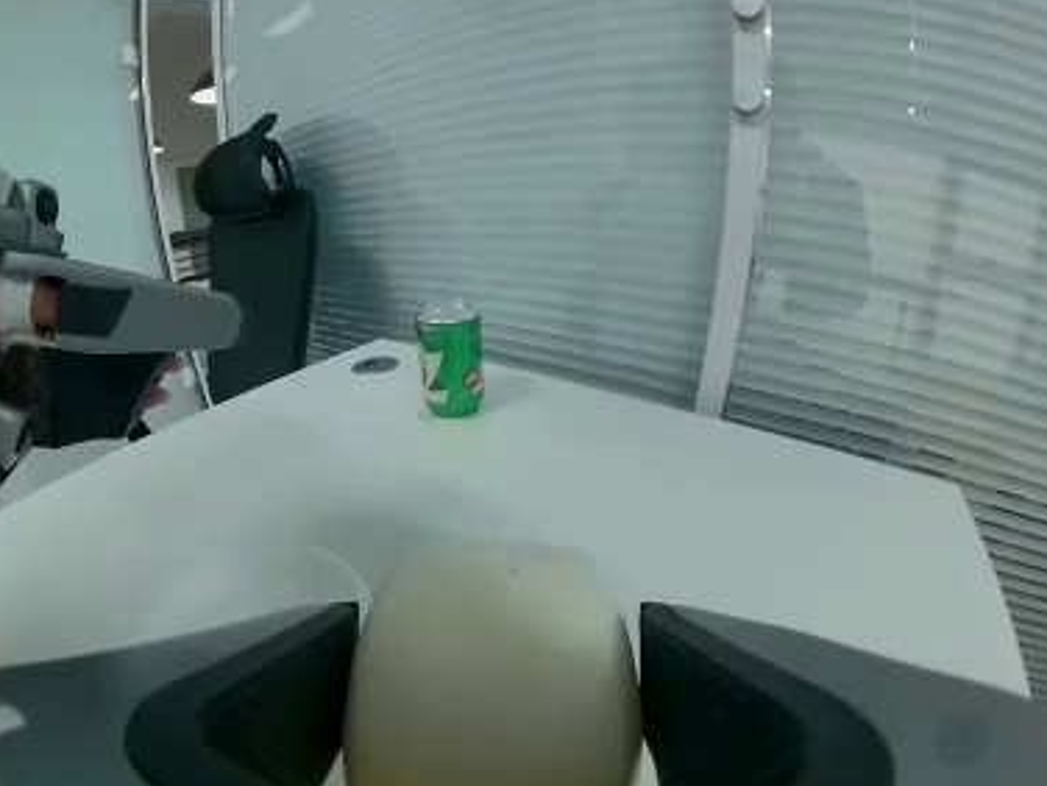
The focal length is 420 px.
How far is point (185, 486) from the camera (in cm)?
33.6
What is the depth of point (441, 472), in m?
0.360
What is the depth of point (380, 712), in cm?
6.3
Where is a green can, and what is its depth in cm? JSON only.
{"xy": [446, 324], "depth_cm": 38.8}
